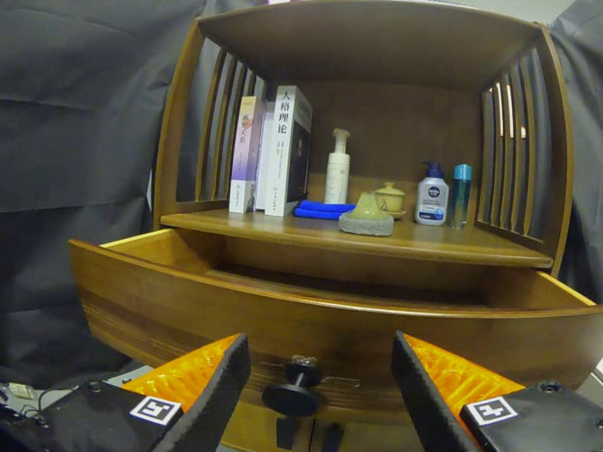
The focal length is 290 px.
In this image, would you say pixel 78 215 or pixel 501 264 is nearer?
pixel 501 264

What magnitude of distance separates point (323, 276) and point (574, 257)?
1.006 m

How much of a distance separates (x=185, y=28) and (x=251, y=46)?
0.947 meters

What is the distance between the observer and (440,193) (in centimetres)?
51.2

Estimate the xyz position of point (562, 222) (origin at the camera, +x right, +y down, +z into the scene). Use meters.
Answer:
(0.304, -0.005, 0.242)

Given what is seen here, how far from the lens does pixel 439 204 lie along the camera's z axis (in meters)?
0.516

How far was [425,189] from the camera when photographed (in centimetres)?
52.0

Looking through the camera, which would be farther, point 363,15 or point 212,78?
point 212,78

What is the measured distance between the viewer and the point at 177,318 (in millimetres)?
185

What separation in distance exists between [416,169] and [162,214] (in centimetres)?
51.7

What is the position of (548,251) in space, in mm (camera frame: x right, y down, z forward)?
(304, 38, 267)

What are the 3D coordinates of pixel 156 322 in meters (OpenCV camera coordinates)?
(-0.112, 0.083, 0.192)

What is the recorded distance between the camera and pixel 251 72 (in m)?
0.565

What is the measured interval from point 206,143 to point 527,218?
0.535m

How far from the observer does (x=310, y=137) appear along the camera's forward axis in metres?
0.655

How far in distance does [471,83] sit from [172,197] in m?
0.639

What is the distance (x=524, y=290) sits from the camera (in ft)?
0.915

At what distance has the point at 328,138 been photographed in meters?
0.644

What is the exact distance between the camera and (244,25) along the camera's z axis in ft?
1.199

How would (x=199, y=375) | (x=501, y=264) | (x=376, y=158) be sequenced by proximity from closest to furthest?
(x=199, y=375) < (x=501, y=264) < (x=376, y=158)

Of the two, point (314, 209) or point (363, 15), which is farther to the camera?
point (314, 209)

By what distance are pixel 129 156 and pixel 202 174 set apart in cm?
58.1

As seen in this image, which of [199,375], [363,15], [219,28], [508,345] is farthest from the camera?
[219,28]
